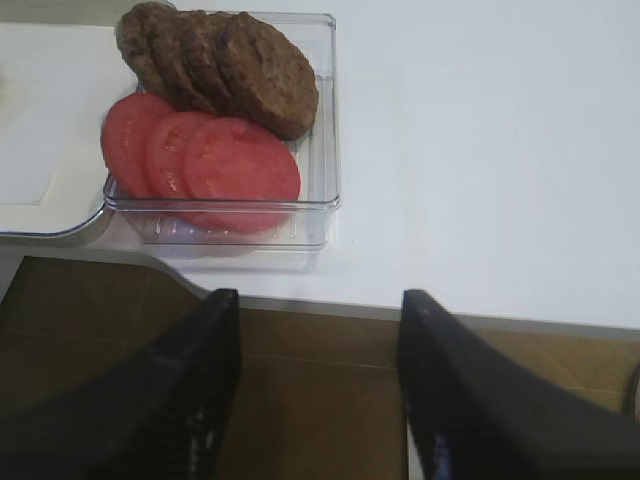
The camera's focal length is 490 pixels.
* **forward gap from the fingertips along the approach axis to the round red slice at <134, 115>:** 19.3 cm.
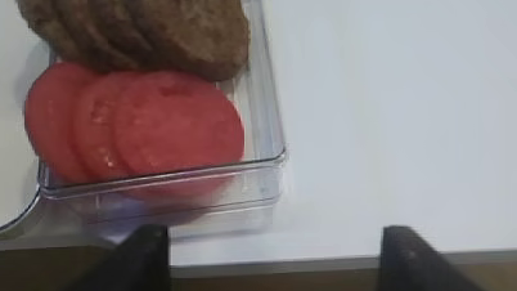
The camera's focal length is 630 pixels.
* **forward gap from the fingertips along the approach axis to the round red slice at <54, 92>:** 23.0 cm.
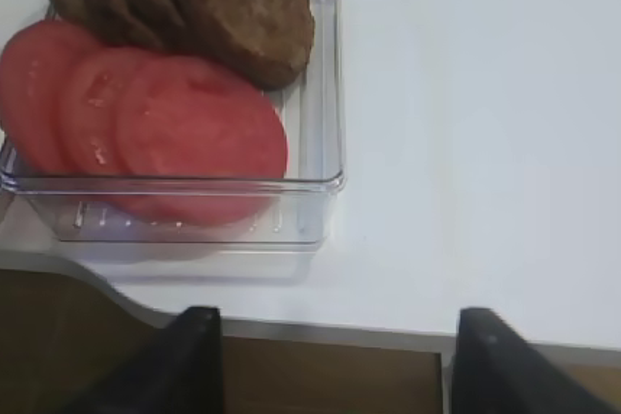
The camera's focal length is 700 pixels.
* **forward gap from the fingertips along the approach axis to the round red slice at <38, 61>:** 18.2 cm.
